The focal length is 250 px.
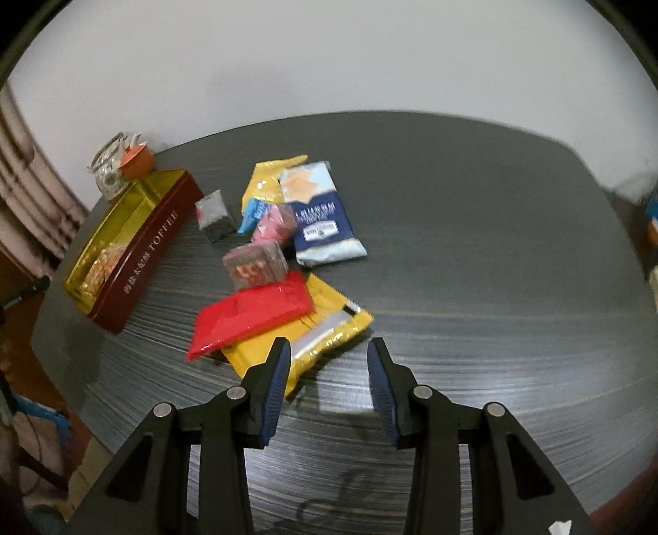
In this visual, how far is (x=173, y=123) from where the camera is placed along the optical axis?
42.8 centimetres

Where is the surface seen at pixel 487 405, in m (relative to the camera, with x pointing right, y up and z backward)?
(0.053, -0.041, -0.065)

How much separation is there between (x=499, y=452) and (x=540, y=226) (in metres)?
0.28

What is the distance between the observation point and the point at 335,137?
0.34 metres

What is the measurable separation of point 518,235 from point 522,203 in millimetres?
60

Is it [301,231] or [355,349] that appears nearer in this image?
[355,349]

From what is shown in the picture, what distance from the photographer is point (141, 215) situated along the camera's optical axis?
0.34 metres

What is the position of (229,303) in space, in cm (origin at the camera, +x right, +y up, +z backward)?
(-8.0, -1.8, -19.6)

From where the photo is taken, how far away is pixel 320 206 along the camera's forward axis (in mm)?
229

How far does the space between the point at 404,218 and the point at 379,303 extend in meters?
0.10

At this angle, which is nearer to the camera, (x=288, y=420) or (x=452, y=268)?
(x=288, y=420)

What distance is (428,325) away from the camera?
18.2cm

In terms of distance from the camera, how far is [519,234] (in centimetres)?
20.9

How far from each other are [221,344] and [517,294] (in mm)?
246

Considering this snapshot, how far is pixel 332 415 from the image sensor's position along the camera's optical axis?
159 millimetres

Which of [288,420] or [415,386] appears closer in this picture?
[415,386]

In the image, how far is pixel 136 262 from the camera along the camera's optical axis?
9.32 inches

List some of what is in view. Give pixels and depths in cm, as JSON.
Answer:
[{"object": "red packet", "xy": [251, 313], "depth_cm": 18.1}]
